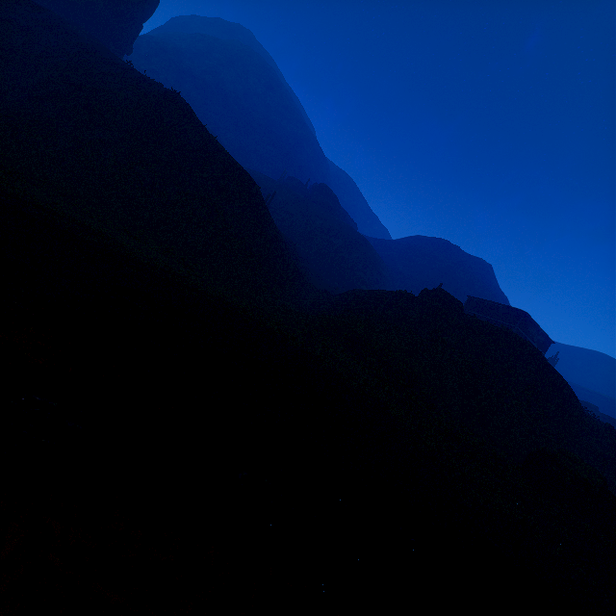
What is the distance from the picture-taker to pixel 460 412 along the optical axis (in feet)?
63.1

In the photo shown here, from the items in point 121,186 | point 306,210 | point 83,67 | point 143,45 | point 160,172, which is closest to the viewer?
point 121,186

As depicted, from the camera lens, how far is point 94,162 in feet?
67.5

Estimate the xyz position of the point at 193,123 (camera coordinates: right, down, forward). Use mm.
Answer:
(-11069, -17888, 29891)

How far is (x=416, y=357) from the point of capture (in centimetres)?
2170

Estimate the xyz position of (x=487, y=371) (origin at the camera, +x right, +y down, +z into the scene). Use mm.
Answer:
(13122, 4609, 22516)

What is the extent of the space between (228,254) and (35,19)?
95.7 ft

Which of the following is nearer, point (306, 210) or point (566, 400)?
point (566, 400)

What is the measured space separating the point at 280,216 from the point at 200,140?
30372 millimetres

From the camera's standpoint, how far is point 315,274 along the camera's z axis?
4744 centimetres

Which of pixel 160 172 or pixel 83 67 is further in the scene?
pixel 83 67

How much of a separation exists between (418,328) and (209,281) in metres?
16.7

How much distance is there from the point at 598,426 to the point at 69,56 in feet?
184

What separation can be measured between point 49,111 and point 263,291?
19.2 m

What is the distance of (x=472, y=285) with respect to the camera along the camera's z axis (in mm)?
76688

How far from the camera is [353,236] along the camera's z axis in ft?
209

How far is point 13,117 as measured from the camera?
19.4m

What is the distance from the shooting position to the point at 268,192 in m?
61.7

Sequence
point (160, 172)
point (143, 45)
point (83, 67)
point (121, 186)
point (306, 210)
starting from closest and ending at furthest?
point (121, 186) → point (160, 172) → point (83, 67) → point (306, 210) → point (143, 45)

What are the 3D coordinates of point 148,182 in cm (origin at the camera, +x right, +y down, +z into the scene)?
(-1165, -919, 2253)

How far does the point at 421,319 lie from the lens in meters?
26.5

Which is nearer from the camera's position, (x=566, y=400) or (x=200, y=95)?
(x=566, y=400)

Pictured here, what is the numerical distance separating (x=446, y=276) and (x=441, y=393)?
211 feet
